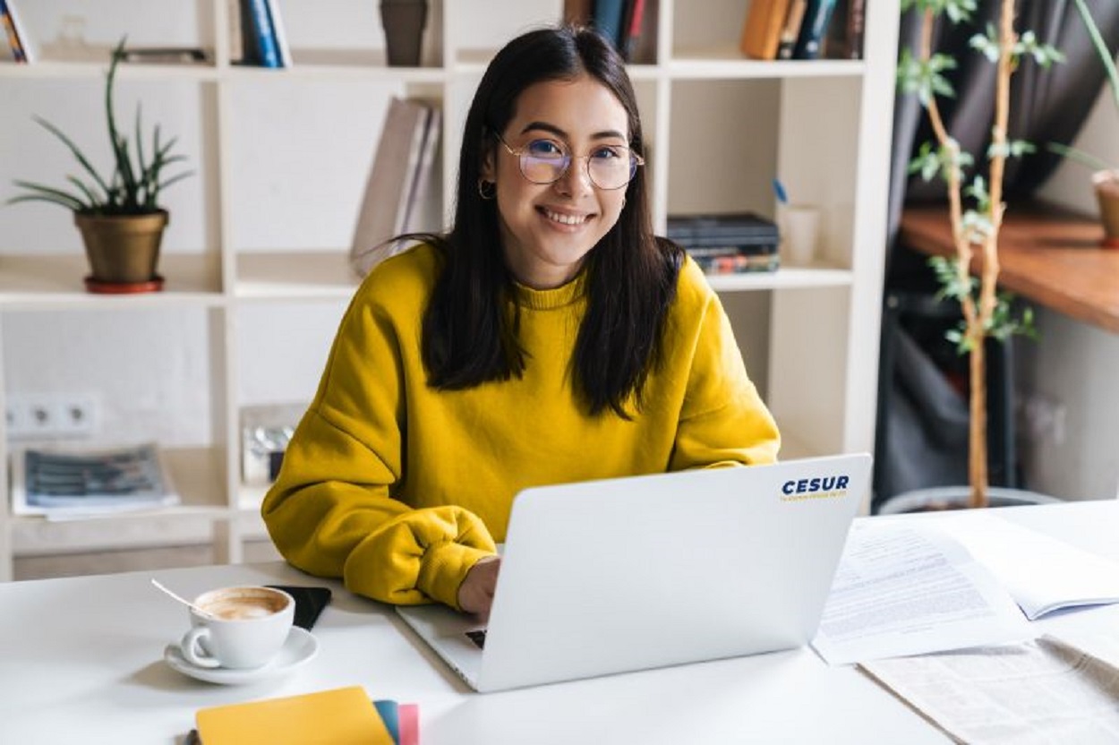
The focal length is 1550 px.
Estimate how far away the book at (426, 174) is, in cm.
276.6
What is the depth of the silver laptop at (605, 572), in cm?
130.3
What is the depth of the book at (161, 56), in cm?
268.4
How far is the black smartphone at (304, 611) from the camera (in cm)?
148.5
